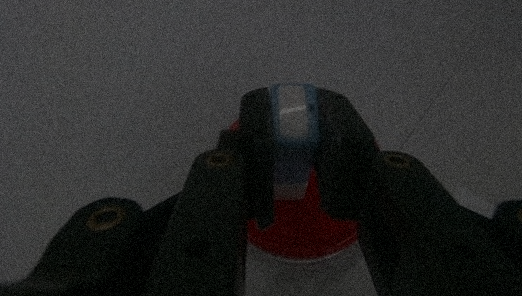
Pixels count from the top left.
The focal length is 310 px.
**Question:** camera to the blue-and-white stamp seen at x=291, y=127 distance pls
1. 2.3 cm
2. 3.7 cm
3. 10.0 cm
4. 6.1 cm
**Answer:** 3

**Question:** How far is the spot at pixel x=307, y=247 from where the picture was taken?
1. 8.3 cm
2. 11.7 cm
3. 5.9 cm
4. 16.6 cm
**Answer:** 2

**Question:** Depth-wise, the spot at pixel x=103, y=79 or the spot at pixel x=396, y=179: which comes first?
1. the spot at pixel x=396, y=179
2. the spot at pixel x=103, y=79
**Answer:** 1

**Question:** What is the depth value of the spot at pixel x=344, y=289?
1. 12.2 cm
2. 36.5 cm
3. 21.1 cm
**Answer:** 1

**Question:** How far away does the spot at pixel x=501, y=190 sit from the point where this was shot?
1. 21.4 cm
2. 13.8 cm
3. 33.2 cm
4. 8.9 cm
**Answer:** 2

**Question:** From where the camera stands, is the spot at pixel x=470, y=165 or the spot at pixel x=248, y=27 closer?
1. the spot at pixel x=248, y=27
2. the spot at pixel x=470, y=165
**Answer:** 2

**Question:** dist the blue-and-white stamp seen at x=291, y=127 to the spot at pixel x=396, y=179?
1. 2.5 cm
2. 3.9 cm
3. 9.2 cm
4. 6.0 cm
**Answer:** 2

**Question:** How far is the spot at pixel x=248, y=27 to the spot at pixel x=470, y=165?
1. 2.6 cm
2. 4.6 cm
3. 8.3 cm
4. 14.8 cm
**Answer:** 4

